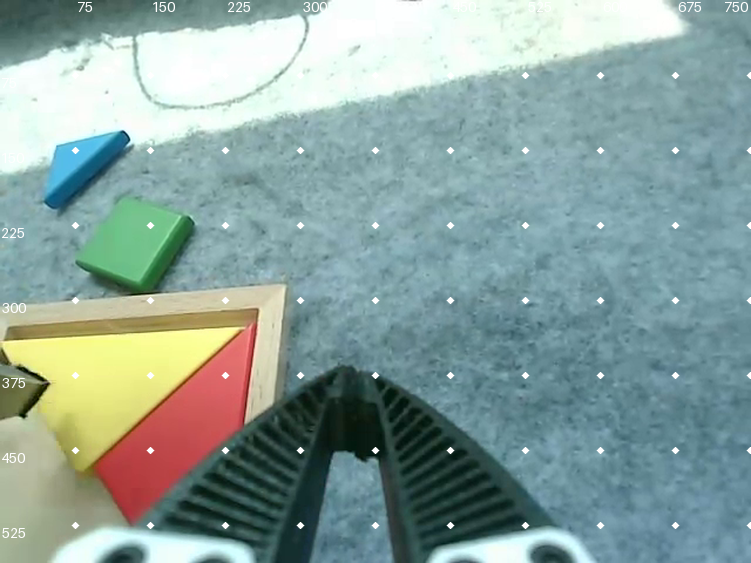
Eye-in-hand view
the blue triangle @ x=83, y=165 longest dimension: 1.5 inches
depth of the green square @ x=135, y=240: 8.3 inches
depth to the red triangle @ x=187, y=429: 6.7 inches
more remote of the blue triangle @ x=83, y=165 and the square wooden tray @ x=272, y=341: the blue triangle
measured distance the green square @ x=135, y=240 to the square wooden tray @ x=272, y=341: 3.1 inches
